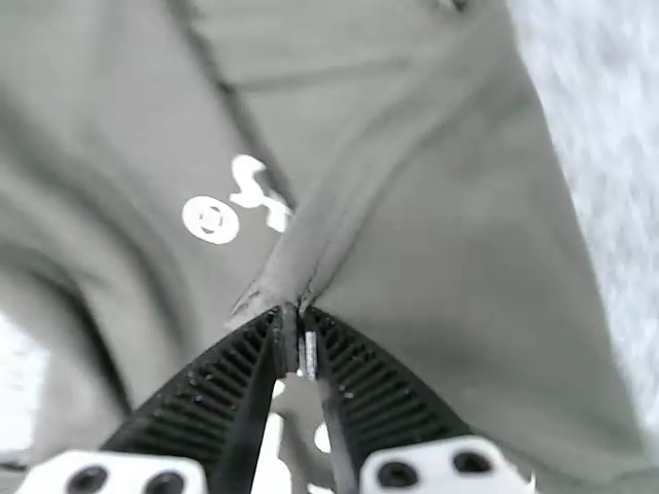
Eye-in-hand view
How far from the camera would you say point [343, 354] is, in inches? It's 4.7 in away.
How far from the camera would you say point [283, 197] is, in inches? It's 6.1 in away.
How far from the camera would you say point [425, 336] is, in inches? It's 6.4 in away.
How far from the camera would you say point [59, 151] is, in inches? It's 5.7 in away.
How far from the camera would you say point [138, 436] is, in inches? It's 3.6 in away.
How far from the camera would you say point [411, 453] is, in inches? It's 3.3 in away.
